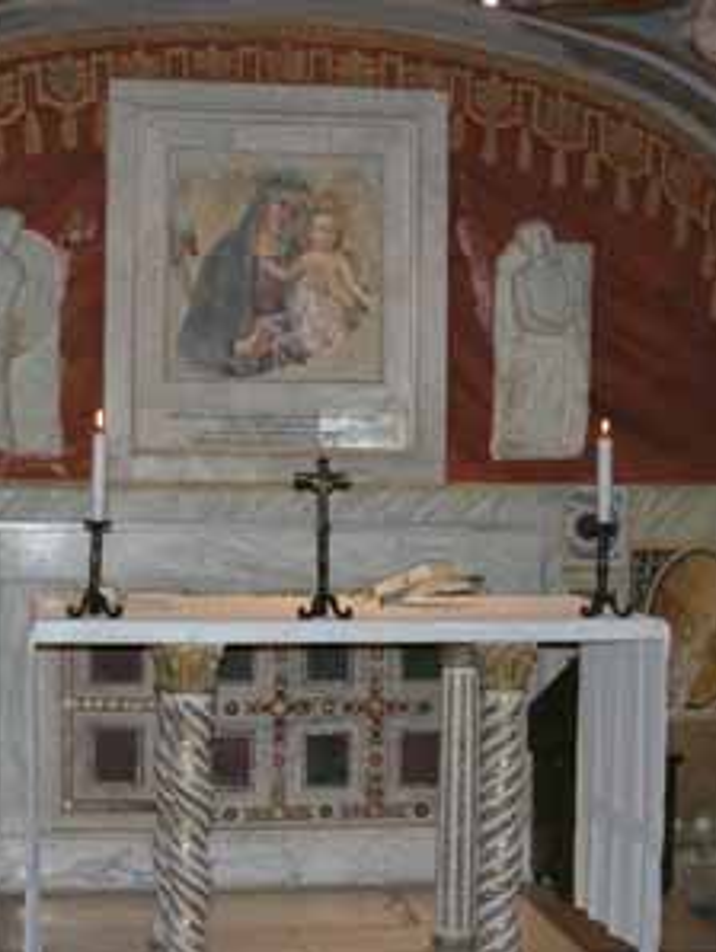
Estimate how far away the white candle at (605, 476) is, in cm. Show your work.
Opposite edges: (605, 417), (605, 523)
Real size ≈ 37.0 cm
Apparent size = 523 − 417 = 106 px
Focal length ≈ 1600 px
Depth = focal length × real size ÷ apparent size = 1600 × 37.0 ÷ 106 = 558.5 cm
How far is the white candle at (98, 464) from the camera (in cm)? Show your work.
Opposite edges: (99, 408), (98, 520)
Real size ≈ 37.4 cm
Apparent size = √((99 − 98)² + (520 − 408)²) = 112 px
Depth = focal length × real size ÷ apparent size = 1600 × 37.4 ÷ 112 = 534.3 cm
